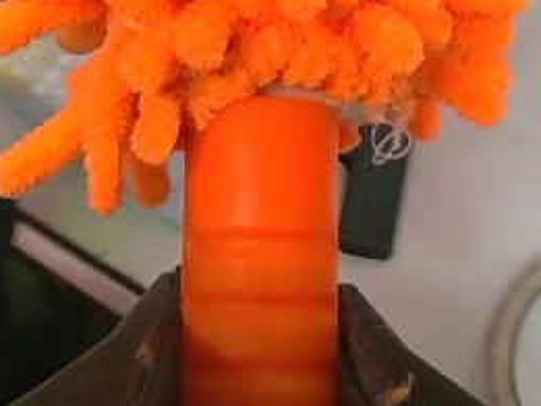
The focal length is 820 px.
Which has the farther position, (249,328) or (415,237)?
(415,237)

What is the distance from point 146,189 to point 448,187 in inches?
7.35

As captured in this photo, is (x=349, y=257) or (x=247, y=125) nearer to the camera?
(x=247, y=125)

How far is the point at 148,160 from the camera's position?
11.8 centimetres

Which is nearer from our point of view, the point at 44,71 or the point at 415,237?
the point at 415,237

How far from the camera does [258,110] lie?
11.9 cm

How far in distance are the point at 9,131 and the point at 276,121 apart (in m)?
0.25

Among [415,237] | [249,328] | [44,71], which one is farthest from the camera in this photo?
[44,71]

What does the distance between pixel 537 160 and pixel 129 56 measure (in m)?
0.21

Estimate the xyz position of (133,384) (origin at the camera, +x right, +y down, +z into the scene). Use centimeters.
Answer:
(-1.6, 2.1, 9.3)

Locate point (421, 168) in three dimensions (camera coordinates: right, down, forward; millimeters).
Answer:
(55, -13, 300)

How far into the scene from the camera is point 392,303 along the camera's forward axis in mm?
285

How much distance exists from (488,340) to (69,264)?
156mm

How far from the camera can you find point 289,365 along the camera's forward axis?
0.11 metres

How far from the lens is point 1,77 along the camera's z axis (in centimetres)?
33.1

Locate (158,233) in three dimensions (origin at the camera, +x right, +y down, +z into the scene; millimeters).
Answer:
(-42, 11, 311)

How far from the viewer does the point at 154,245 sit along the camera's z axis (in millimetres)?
309

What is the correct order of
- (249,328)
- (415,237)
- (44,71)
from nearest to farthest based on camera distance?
(249,328), (415,237), (44,71)

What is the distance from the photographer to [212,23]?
0.362ft

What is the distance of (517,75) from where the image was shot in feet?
1.00

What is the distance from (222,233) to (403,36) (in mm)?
37

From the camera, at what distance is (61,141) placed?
129 mm

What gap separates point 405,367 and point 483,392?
18.2cm
